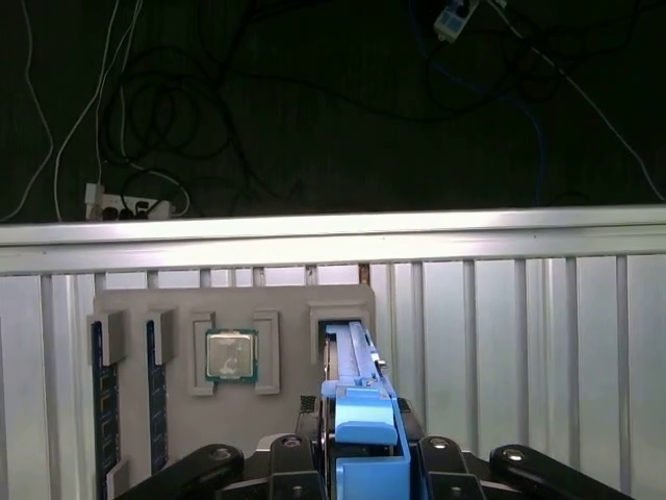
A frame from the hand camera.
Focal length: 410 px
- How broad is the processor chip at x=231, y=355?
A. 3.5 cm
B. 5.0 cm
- A
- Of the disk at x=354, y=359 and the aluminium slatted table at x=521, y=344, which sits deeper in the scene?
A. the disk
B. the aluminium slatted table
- B
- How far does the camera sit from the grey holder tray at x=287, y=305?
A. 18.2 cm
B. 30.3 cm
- B
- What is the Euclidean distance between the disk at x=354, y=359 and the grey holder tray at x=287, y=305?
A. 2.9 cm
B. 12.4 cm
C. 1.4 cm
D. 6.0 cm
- B
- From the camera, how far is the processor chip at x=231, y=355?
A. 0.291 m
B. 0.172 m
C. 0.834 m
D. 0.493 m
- A
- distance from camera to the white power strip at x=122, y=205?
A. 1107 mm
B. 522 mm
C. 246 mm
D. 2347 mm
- A
